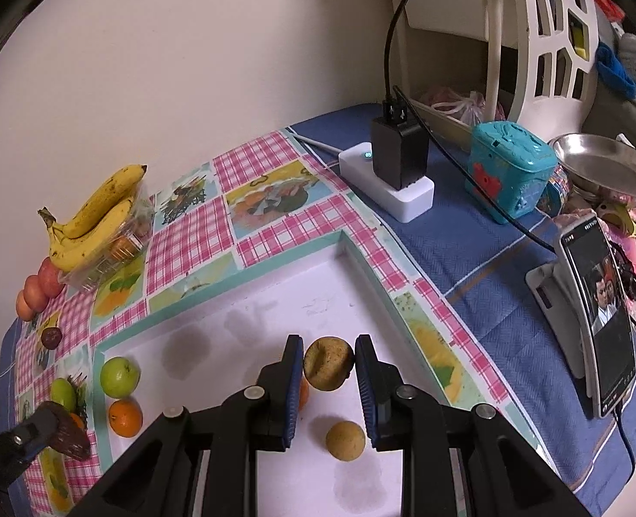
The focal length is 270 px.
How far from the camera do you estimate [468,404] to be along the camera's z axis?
0.460 ft

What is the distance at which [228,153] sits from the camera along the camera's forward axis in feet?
1.328

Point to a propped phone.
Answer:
(599, 314)

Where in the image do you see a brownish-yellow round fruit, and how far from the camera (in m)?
(328, 368), 0.108 m

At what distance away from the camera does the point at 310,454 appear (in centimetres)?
14.1

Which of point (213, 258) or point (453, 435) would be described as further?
point (213, 258)

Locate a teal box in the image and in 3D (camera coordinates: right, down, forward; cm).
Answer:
(510, 171), at (16.8, -7.9, 17.8)

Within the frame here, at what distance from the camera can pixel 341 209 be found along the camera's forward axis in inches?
10.21

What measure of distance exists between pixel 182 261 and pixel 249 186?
13.5cm

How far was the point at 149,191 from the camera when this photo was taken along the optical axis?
0.395m

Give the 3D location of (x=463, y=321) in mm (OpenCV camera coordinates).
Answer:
(112, 47, 177)

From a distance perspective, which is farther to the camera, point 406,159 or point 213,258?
point 213,258

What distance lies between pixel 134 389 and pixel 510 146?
1.347 ft

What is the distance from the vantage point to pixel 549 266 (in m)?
0.167

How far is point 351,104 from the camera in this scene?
1.455 feet

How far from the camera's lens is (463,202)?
246 millimetres

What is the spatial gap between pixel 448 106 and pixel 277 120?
0.296 meters

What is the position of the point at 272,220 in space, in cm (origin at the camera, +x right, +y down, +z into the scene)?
(-4.7, -3.9, 26.8)

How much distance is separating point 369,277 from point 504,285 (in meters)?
0.117

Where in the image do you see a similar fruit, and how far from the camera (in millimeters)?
(345,440), 127 millimeters

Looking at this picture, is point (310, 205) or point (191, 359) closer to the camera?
point (191, 359)

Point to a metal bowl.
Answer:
(610, 167)
